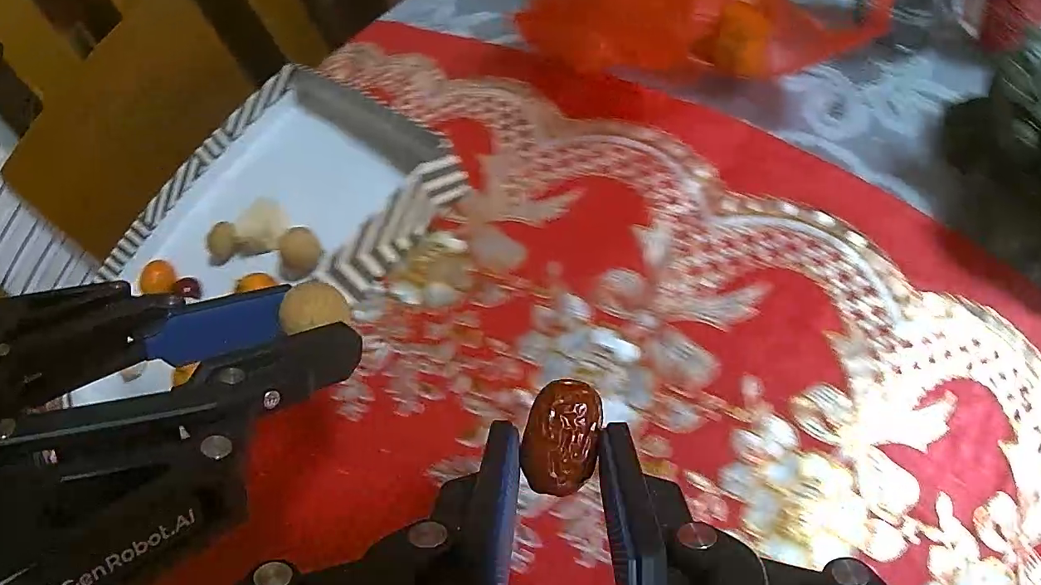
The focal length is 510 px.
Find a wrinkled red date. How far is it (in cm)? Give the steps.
Position in the image: (558, 449)
Edge pixels: (552, 494), (569, 380)
Size in pixels = sqrt((569 - 552)**2 + (494 - 380)**2) = 115 px
Real size ~ 2.8 cm
Depth = focal length * real size / size in pixels = 510 * 2.8 / 115 = 12.4 cm
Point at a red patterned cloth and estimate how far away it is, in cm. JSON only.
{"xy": [839, 377], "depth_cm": 19.2}
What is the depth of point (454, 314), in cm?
24.4
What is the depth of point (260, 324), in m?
0.147
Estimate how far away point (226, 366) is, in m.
0.108
